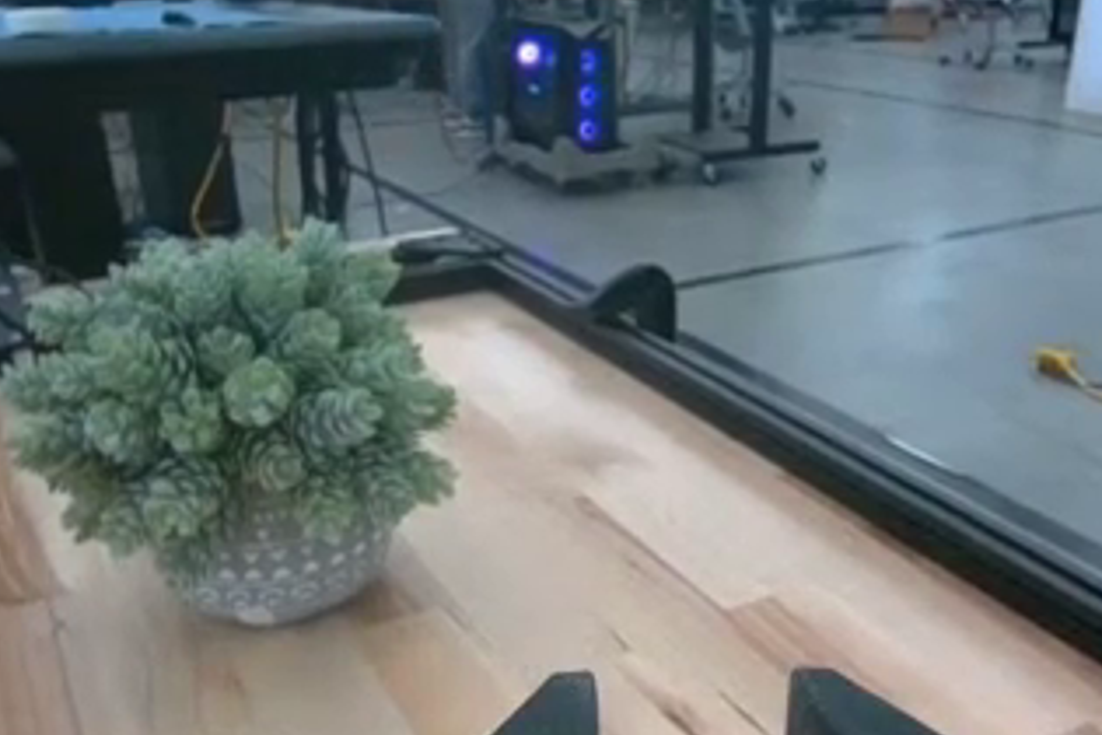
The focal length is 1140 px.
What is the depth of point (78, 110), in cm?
102.0
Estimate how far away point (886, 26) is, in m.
5.755
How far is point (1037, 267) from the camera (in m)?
3.603
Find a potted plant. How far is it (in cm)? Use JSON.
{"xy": [225, 400], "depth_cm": 35.3}
